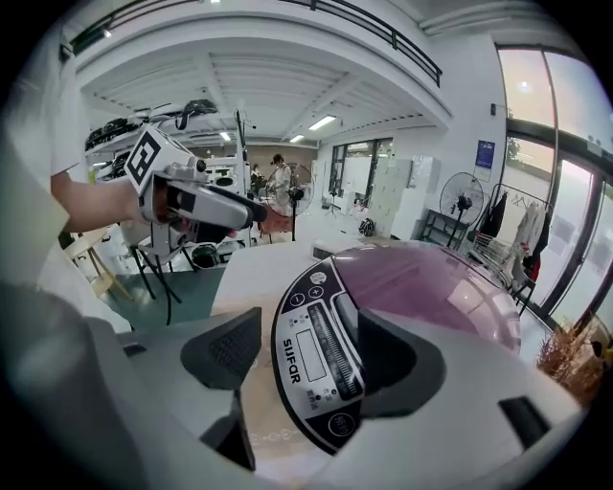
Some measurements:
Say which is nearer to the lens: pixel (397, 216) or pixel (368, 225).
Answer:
Pixel (397, 216).
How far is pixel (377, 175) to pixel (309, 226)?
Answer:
Around 2.12 metres.
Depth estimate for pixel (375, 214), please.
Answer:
Around 3.37 metres.
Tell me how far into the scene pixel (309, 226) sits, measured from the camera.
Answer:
Around 3.77 metres.
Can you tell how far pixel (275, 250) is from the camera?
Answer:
Around 0.62 metres.
